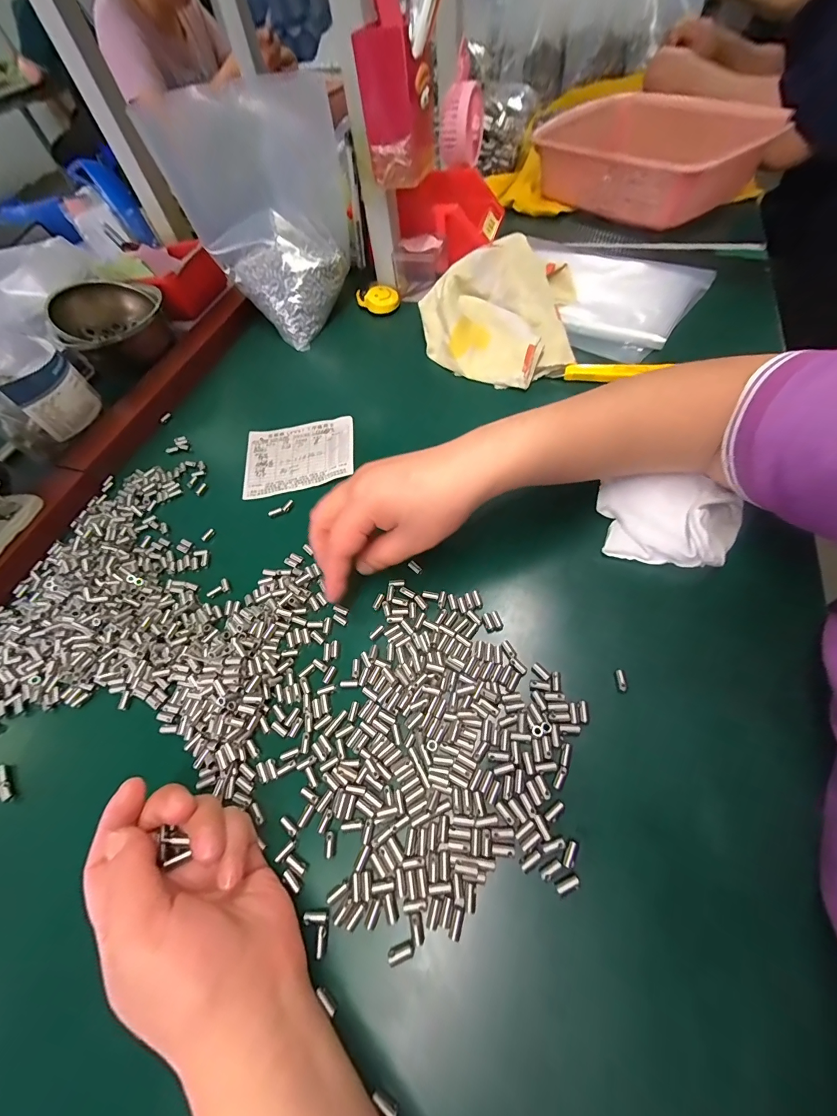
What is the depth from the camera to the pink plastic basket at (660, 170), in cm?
57.7
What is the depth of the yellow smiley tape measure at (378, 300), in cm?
50.6
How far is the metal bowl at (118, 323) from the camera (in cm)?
47.1
